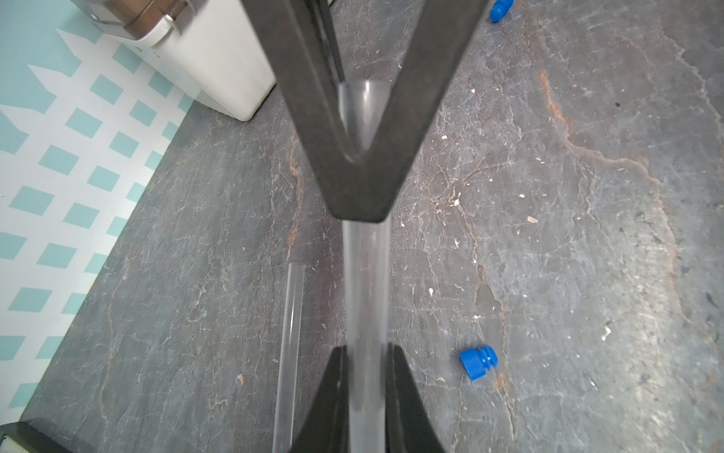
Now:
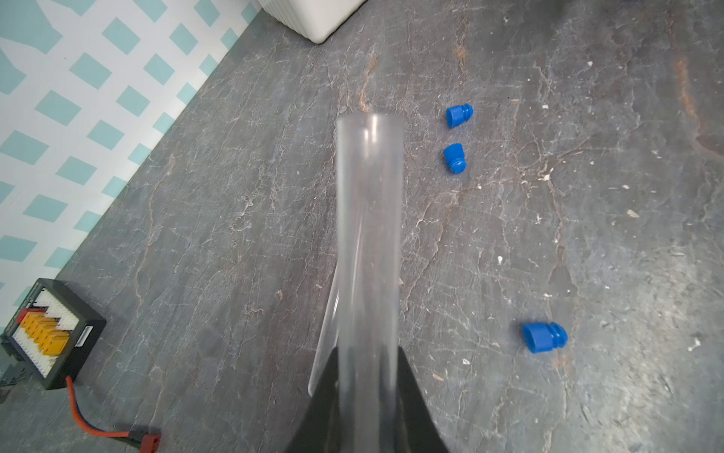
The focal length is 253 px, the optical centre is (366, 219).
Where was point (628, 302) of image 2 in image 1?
[545, 306]
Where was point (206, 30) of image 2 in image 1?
[145, 130]
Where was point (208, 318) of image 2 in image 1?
[175, 423]
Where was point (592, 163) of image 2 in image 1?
[491, 180]
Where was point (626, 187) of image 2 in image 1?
[522, 196]
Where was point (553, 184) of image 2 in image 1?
[463, 208]
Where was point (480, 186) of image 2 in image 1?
[403, 224]
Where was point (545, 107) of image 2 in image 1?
[444, 137]
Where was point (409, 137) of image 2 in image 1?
hidden
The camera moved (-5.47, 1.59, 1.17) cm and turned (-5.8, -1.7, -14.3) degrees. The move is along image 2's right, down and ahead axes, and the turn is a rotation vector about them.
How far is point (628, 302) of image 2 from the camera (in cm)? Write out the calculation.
In image 1: (545, 306)
Lens distortion: small
With the camera's turn undone = (545, 306) rotated by (5.8, 1.7, 14.3) degrees = (526, 321)
Parallax in x = 526 - 628 = -102 px
Pixels from centre = 526 - 366 = 160 px
Depth = (focal length * move right - pixels from centre * move ahead) / parallax = (253 * (-5.47) - 160 * 1.17) / (-102) = (-1383.91 - 187.2) / (-102) = -1571.11 / (-102) = 15.4 cm
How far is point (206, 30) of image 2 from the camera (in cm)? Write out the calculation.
In image 1: (145, 130)
Lens distortion: small, but non-square pixels can throw off triangulation
Depth ~ 42.4 cm
